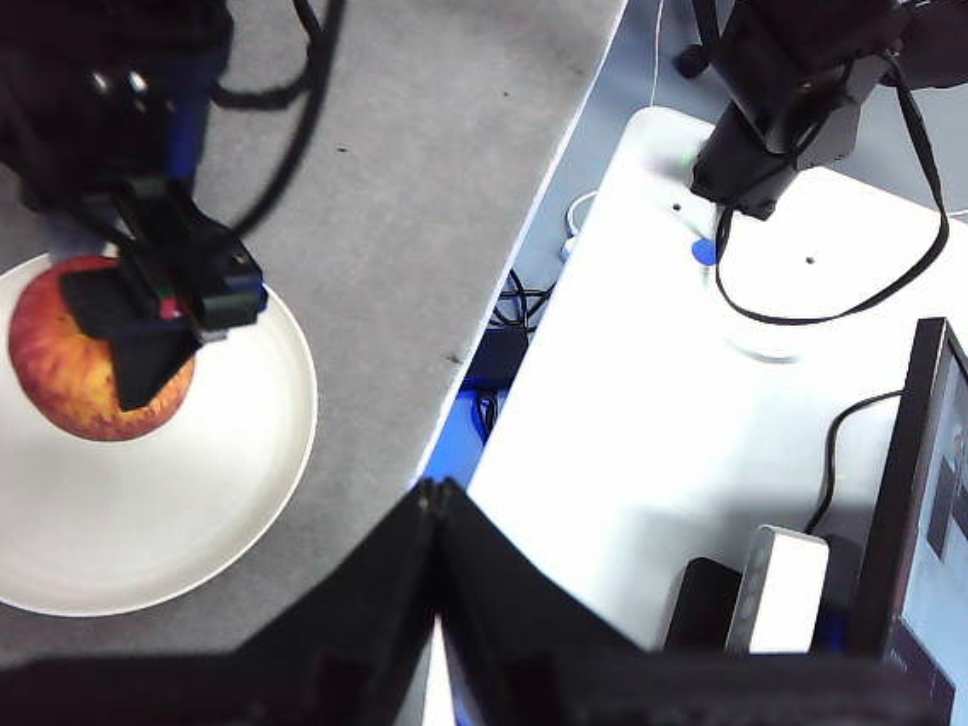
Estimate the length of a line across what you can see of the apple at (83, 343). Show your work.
True size: about 8.1 cm
Opposite edges: (32, 280), (152, 428)
Size in pixels = sqrt((152 - 32)^2 + (428 - 280)^2) = 191 px
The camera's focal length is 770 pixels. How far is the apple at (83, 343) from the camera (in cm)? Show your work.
Depth = focal length * true size / size in pixels = 770 * 8.1 / 191 = 32.7 cm
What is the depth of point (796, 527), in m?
0.433
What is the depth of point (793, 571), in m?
0.316
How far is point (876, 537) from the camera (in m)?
0.311
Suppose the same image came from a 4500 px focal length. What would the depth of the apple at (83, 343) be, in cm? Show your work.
Depth = focal length * true size / size in pixels = 4500 * 8.1 / 191 = 190.8 cm
